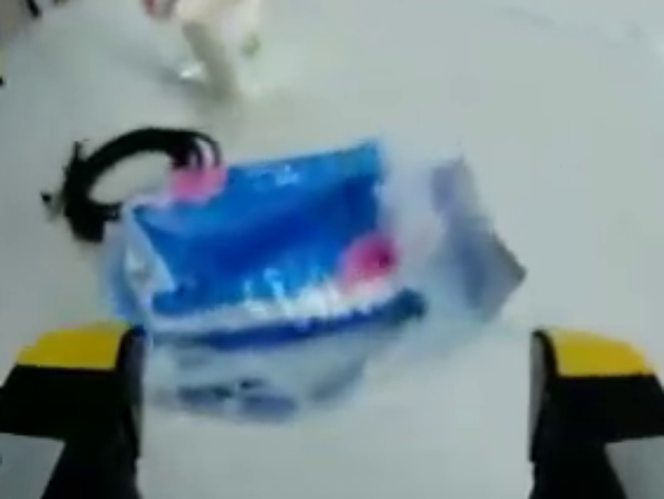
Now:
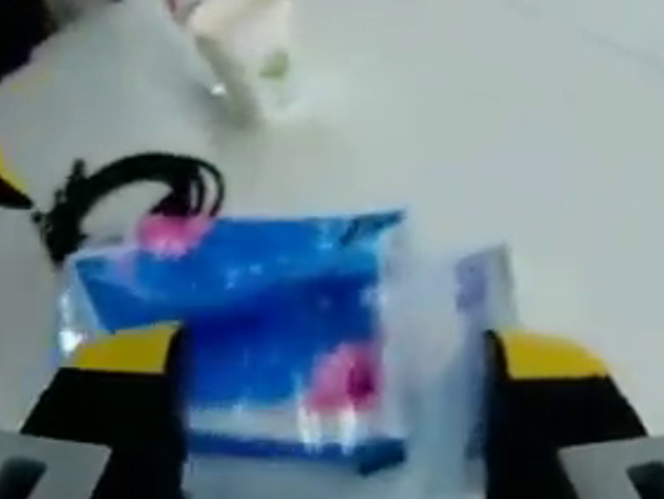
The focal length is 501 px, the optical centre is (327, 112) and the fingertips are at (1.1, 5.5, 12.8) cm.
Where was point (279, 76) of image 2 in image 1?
[251, 55]
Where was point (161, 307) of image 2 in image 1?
[197, 240]
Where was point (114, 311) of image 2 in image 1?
[164, 245]
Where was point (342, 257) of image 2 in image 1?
[359, 167]
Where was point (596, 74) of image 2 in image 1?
[517, 39]
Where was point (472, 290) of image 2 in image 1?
[445, 191]
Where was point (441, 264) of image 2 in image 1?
[418, 176]
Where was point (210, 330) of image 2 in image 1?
[244, 250]
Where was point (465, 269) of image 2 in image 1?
[436, 173]
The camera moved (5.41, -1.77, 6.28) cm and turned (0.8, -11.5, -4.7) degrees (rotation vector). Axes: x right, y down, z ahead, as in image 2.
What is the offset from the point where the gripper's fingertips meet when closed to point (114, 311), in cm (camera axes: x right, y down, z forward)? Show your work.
In image 1: (164, 245)
Lens distortion: too large to triangulate
Estimated depth ≈ 17.9 cm
Right of the camera ≈ -8.7 cm
Down from the camera ≈ 8.1 cm
Offset = (right, down, depth) - fingertips = (-8.7, 8.1, 17.9) - (1.1, 5.5, 12.8) = (-9.8, 2.6, 5.1) cm
Would closing now pinch that exact spot? no
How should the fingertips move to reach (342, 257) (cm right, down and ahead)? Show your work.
In image 1: (359, 167)
Lens distortion: small
Without the rotation = (359, 167) rotated by (-0.8, 11.5, 4.7) degrees = (458, 183)
Disparity in x = 458 - 342 = 116 px
Pixels from centre = 458 - 327 = 131 px
Depth = (focal length * move right - pixels from centre * move ahead) / disparity = (501 * 5.41 - 131 * 6.28) / 116 = (2710.41 - 822.68) / 116 = 1887.73 / 116 = 16.3 cm
Right of the camera ≈ 0.5 cm
Down from the camera ≈ 4.9 cm
Offset = (right, down, depth) - fingertips = (0.5, 4.9, 16.3) - (1.1, 5.5, 12.8) = (-0.6, -0.6, 3.5) cm
Would closing now pinch that exact spot? no
